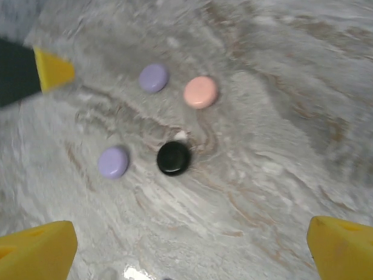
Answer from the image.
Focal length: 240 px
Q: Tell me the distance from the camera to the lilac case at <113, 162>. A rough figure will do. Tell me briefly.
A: That's 355mm.
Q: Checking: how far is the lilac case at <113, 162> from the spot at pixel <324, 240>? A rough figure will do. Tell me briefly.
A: Estimated: 314mm.
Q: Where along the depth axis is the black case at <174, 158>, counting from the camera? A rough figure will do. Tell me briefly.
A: Close to 321mm.
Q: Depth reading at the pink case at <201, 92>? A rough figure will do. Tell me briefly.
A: Roughly 337mm from the viewpoint.
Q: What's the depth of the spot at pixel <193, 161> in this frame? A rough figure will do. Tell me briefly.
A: 329mm from the camera.
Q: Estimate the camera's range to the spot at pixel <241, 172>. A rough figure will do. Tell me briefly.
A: That's 300mm.
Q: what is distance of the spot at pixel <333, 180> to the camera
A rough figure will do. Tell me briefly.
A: 260mm or so.
